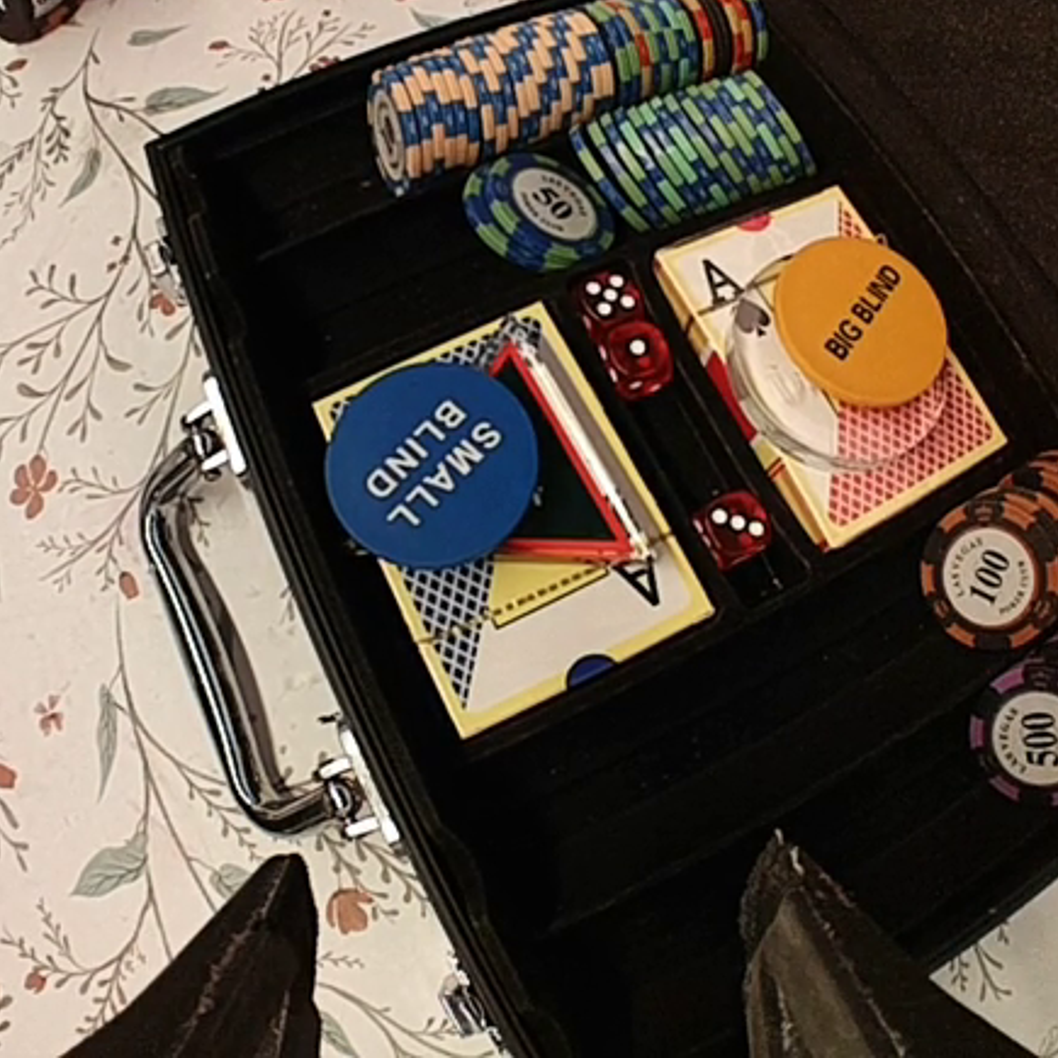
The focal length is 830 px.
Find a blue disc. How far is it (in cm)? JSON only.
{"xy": [434, 473], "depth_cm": 18.2}
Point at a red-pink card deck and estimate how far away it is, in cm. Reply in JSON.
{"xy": [920, 441], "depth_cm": 19.8}
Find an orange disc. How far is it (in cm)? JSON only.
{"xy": [857, 322], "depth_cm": 19.5}
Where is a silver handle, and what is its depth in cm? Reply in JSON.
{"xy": [207, 623], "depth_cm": 20.3}
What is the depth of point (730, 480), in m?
0.208
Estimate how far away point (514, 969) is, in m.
0.151
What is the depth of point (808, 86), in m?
0.225
